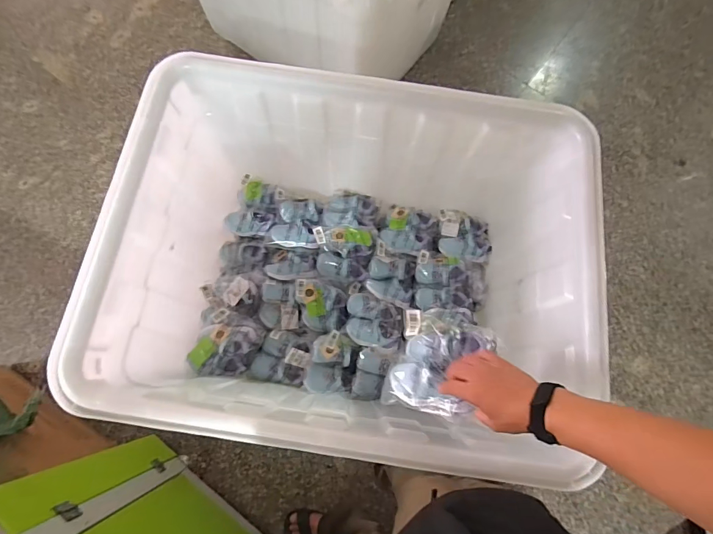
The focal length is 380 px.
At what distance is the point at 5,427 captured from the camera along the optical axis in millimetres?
907

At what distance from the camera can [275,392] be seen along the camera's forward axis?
3.382ft

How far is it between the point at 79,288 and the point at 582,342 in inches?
35.90

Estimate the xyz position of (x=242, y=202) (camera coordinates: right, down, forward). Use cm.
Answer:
(-35.7, -20.2, 119.8)

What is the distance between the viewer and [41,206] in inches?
56.63

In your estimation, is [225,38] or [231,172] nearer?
[231,172]

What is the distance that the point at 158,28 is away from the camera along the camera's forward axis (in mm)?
1655

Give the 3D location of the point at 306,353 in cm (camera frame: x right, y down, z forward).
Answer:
(-14.0, 24.2, 106.4)

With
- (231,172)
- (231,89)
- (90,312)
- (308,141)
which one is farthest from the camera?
(231,172)

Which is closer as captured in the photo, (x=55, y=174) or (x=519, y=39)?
(x=55, y=174)

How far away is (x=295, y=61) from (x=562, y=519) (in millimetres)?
1730

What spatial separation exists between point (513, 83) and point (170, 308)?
5.156ft

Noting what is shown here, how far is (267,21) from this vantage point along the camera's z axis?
1.26 meters

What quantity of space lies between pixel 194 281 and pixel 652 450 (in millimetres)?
1013

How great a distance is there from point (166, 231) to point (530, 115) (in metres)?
0.84

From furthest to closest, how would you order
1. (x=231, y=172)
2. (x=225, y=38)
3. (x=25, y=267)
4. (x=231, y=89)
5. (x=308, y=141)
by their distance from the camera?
(x=225, y=38), (x=25, y=267), (x=231, y=172), (x=308, y=141), (x=231, y=89)

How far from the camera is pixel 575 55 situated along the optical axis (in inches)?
63.68

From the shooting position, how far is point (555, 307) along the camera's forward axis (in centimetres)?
78.0

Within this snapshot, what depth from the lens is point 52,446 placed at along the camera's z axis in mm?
1020

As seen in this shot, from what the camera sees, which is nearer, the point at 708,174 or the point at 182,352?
the point at 182,352

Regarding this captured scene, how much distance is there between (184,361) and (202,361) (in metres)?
0.05

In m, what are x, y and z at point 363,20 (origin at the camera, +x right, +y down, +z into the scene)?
(0.019, -0.678, 1.050)

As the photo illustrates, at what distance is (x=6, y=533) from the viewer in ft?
1.85
